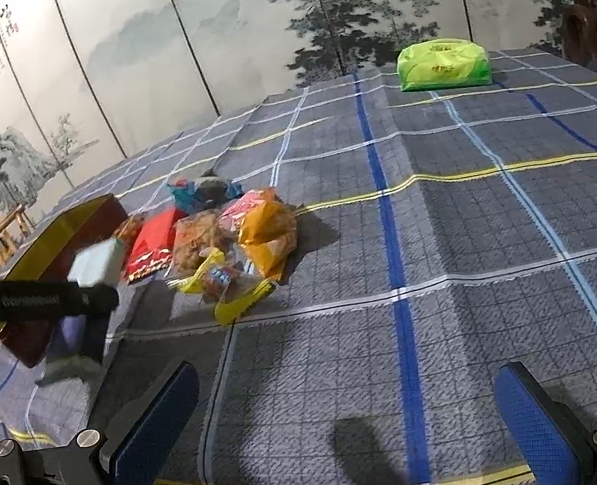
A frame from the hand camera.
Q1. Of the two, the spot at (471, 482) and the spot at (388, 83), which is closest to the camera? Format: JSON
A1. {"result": "spot at (471, 482)"}

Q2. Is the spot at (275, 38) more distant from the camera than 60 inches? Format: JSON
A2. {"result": false}

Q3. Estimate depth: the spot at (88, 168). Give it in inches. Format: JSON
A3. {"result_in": 58.9}

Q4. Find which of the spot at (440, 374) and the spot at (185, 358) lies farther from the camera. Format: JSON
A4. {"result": "spot at (185, 358)"}

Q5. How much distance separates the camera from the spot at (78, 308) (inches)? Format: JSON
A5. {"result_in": 6.9}

